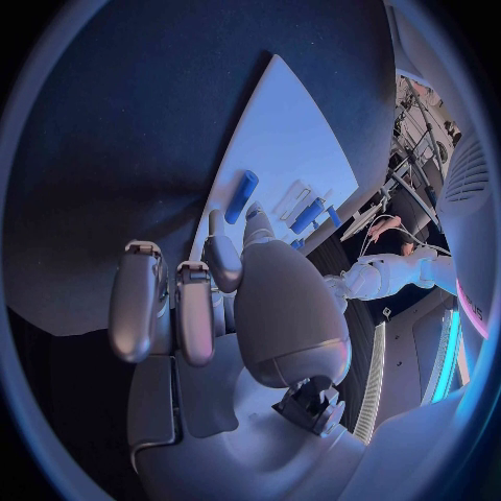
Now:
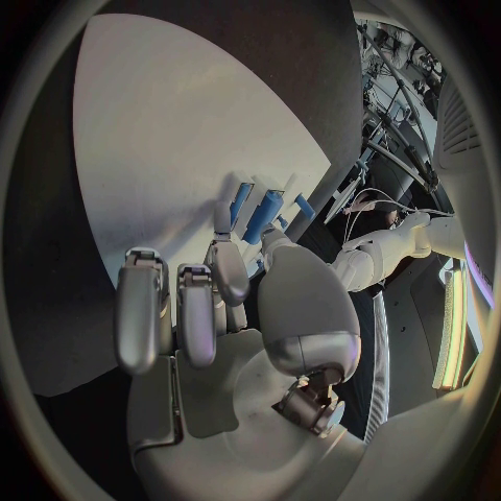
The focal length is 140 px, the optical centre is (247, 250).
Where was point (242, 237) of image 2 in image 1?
[290, 226]
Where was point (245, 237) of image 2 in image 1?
[292, 227]
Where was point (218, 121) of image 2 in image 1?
[305, 146]
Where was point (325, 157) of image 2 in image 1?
[355, 180]
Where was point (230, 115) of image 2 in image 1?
[311, 144]
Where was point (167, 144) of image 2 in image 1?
[278, 150]
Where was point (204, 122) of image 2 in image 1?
[298, 145]
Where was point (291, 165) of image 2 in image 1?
[331, 182]
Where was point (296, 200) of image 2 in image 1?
[328, 210]
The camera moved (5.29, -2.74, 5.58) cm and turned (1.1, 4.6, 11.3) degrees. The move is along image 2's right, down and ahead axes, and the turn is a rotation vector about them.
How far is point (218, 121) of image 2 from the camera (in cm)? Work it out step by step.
In image 1: (305, 146)
Lens distortion: too large to triangulate
Estimated depth ≈ 7.9 cm
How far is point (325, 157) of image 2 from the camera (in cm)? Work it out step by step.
In image 1: (355, 180)
Lens distortion: too large to triangulate
Estimated depth ≈ 23.5 cm
